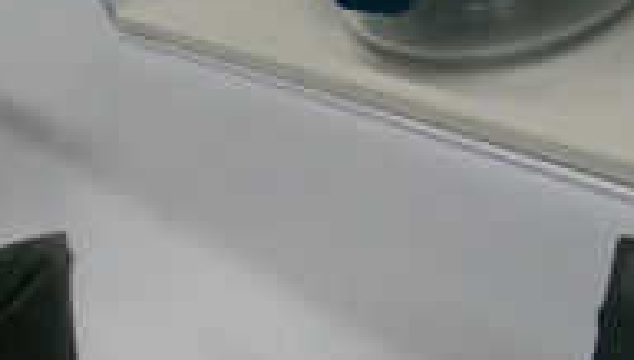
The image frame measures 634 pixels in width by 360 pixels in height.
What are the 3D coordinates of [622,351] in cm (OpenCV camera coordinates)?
(3.8, 2.1, 9.0)

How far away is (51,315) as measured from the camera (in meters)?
0.08

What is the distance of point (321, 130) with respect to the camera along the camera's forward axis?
0.30 meters

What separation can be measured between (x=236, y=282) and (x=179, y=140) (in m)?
0.10

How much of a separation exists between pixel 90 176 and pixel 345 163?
0.12 meters

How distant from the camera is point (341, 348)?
0.21 m

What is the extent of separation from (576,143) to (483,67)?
0.06 m

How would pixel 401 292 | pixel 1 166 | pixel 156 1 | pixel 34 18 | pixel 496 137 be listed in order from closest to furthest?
pixel 401 292, pixel 496 137, pixel 1 166, pixel 156 1, pixel 34 18

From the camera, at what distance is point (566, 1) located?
0.26 meters

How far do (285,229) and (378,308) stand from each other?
0.172 ft

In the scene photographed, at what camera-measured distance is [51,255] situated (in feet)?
0.27

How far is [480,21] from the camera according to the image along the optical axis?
258 mm

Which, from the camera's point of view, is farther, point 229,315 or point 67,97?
point 67,97

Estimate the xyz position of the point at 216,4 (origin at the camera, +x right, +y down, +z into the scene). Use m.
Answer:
(-0.053, -0.089, 0.377)

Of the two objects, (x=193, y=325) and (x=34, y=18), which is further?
(x=34, y=18)

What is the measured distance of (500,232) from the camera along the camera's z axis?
23.4 cm

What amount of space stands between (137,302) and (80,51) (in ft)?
0.69

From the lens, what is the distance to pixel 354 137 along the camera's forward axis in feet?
0.95

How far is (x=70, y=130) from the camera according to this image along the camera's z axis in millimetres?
348

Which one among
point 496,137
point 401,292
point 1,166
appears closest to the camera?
point 401,292

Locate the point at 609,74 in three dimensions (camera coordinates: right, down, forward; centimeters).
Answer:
(9.9, -3.5, 25.7)

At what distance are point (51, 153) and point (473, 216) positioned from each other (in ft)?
0.67
